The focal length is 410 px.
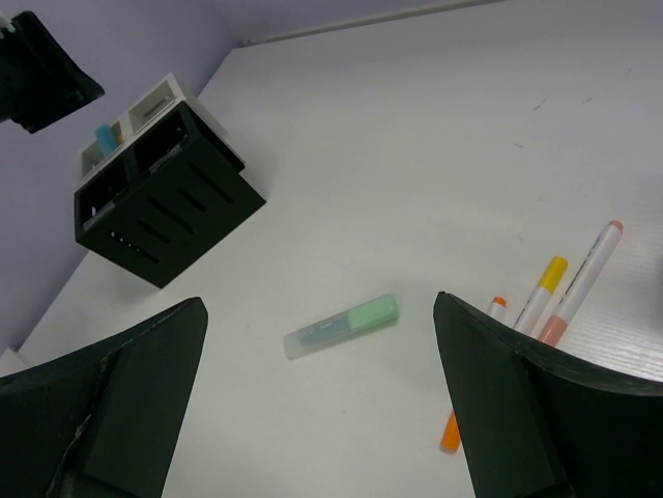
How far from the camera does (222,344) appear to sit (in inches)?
17.59

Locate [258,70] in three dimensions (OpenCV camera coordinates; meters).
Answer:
(-0.138, -0.333, 0.746)

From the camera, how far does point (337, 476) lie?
321mm

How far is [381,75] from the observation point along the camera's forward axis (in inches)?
22.07

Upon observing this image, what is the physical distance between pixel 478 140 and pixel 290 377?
0.30 meters

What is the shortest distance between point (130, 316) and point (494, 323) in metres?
0.55

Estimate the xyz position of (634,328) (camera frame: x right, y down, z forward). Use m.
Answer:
(0.206, 0.052, 0.277)

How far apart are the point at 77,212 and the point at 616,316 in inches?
21.45

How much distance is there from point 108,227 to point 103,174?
0.10 m

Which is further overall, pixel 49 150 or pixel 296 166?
pixel 49 150

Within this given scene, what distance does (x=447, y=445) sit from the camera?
0.29 meters

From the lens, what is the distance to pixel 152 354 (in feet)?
0.35

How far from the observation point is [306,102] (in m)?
0.61

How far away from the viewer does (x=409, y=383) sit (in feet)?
1.08

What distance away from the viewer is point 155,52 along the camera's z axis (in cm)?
74.8

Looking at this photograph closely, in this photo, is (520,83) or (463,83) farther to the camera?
(463,83)

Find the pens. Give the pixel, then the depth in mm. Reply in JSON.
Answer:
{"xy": [553, 274], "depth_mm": 315}

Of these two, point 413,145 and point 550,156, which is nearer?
point 550,156
